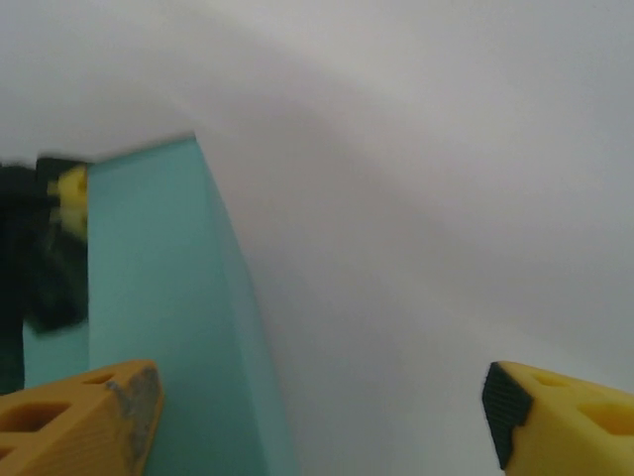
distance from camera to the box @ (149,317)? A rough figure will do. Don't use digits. four inches
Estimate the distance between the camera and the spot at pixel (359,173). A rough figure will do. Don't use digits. nine inches
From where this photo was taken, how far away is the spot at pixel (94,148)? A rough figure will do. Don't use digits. ten inches
